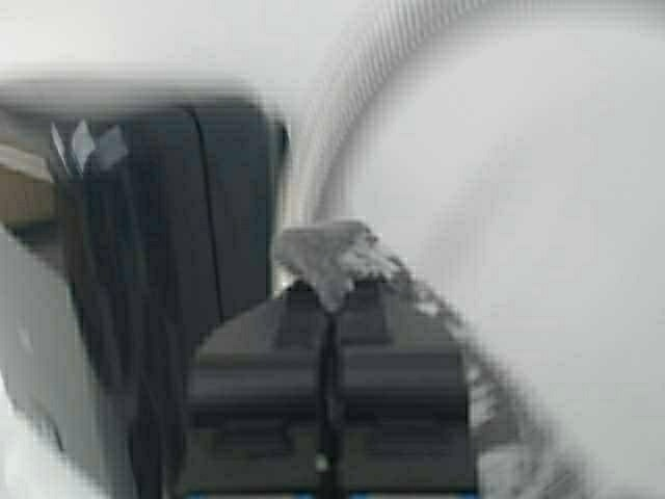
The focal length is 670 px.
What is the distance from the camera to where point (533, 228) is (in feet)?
1.07

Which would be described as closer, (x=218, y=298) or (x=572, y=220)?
(x=572, y=220)

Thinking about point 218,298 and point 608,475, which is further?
point 218,298

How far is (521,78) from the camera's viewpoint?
30.7cm

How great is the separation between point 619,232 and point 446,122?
4.08 inches

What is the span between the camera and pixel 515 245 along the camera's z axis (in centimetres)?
33.8

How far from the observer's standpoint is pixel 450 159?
0.35 metres

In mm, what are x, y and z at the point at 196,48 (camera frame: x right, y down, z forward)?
(-116, -136, 481)

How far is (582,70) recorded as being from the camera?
11.32 inches

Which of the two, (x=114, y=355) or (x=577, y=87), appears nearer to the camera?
(x=577, y=87)

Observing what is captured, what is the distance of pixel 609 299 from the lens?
307 millimetres

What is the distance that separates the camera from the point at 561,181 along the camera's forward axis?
30.9 centimetres

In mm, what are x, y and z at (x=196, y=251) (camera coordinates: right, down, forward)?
(-101, 9, 417)

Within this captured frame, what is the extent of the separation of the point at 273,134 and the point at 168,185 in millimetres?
87

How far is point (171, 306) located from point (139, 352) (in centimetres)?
3.4

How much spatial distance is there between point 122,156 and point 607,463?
0.30 m

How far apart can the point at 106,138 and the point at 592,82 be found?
0.25m

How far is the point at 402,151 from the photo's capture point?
36.9 centimetres

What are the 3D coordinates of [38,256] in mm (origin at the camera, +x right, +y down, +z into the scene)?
(-185, 11, 387)

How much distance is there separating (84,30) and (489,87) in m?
0.43

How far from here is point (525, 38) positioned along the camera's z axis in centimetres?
30.1
